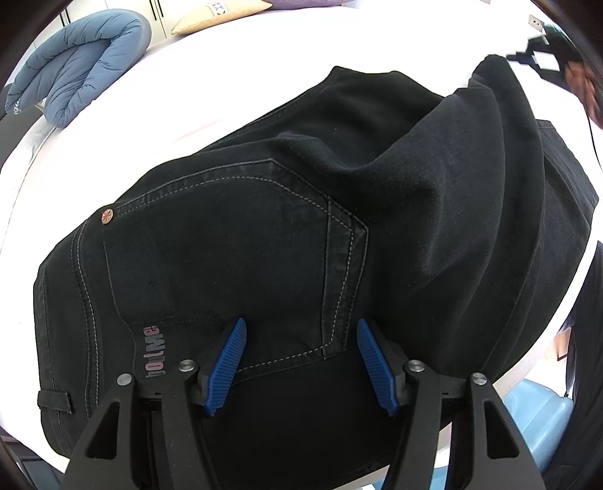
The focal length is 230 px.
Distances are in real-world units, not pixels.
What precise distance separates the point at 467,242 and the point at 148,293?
18.3 centimetres

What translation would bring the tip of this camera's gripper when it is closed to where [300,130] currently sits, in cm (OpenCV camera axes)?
(0.0, -13.1, 2.4)

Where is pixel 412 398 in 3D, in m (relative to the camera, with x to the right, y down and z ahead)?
(0.037, 0.046, 0.061)

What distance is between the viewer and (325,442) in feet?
0.337

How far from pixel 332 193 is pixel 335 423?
0.422ft

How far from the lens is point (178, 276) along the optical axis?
4.84 inches

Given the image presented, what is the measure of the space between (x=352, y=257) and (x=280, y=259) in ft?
0.122

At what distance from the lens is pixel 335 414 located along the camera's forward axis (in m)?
0.108

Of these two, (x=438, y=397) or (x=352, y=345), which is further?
(x=352, y=345)

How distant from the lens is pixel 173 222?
0.119 meters

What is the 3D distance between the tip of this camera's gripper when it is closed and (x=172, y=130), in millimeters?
271

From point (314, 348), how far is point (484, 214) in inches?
4.75

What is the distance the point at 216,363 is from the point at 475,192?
0.153m

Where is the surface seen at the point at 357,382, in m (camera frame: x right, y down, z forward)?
(0.031, 0.068, 0.113)

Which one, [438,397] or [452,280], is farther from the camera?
[452,280]

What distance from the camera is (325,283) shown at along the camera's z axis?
4.76 inches

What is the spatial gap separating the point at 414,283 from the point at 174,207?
13.5 cm

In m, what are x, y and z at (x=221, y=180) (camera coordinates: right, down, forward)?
(-0.044, -0.043, 0.118)

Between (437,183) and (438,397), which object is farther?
(437,183)

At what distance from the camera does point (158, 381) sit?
6.7 centimetres

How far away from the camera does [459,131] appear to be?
4.20 inches

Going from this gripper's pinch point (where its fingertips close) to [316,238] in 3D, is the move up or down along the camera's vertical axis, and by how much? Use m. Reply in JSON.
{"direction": "up", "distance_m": 0.046}

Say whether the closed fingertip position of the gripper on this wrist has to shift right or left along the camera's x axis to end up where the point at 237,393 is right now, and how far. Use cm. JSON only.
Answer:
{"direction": "left", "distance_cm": 3.8}

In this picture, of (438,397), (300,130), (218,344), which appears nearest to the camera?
(438,397)

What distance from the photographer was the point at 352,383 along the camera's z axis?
113 mm

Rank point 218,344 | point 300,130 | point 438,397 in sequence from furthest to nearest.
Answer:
point 300,130 > point 218,344 > point 438,397

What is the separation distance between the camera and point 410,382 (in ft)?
0.227
